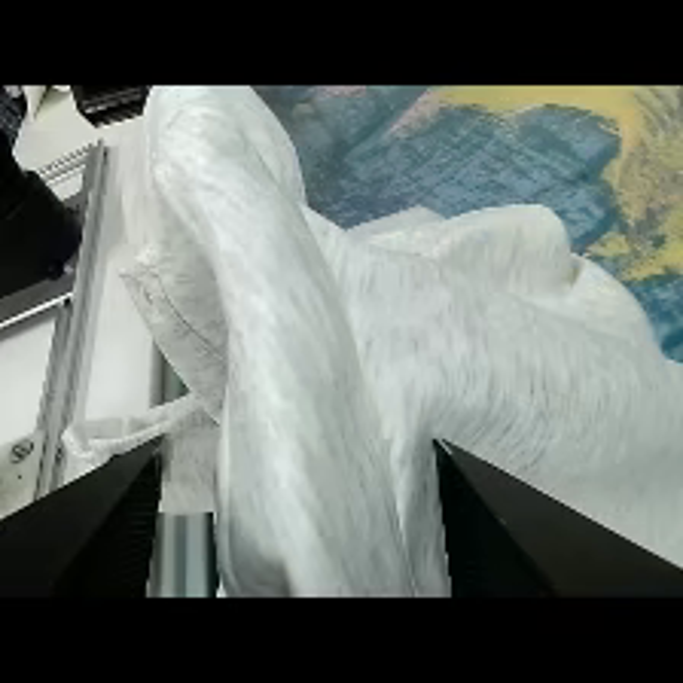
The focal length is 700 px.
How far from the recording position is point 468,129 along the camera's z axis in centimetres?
58.0

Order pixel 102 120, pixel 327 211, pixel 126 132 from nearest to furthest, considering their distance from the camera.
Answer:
pixel 102 120 → pixel 327 211 → pixel 126 132

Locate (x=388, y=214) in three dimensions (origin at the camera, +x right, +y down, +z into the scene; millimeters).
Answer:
(73, -129, 551)

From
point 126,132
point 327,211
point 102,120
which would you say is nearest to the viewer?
point 102,120

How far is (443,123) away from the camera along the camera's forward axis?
1.970 feet

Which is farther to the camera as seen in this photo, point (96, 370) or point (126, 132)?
point (126, 132)

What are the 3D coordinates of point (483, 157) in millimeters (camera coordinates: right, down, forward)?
(147, -174, 548)

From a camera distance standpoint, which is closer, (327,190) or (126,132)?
(327,190)

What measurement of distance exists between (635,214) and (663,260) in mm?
46

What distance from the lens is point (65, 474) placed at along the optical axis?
1.716ft

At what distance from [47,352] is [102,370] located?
9.0 centimetres

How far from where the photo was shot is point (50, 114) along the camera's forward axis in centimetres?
110.4

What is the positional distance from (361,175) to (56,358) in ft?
1.059

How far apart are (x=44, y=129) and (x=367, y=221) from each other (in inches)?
28.53

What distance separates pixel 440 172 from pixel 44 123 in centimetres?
77.2

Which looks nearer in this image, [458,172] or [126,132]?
[458,172]

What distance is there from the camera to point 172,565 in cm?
41.9

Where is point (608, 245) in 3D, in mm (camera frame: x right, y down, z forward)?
(195, -83, 437)

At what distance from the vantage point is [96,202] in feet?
2.657

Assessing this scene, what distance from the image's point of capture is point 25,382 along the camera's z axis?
65.4 centimetres

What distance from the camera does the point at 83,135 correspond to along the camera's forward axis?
986 mm

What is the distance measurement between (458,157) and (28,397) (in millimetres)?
429

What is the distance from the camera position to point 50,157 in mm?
991
